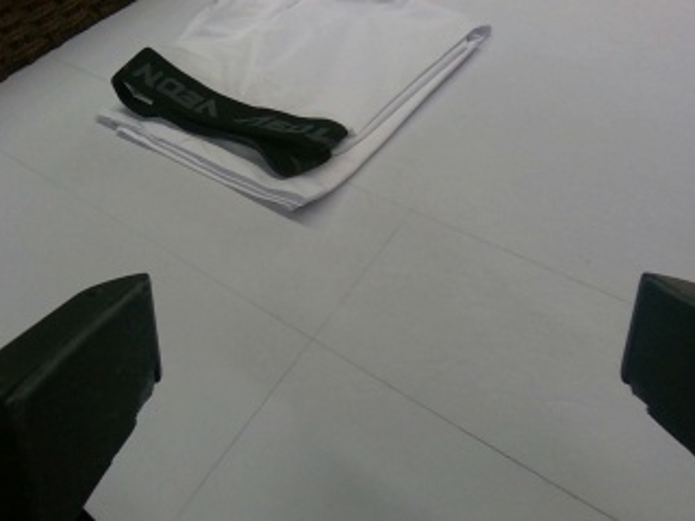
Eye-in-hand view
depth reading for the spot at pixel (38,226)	27.8 centimetres
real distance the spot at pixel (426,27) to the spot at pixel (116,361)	36.1 centimetres
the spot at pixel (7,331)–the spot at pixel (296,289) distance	14.9 centimetres
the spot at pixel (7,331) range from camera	23.7 centimetres
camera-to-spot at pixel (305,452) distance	19.1 centimetres
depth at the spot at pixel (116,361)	7.6 centimetres
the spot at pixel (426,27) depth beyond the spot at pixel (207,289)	12.1 centimetres
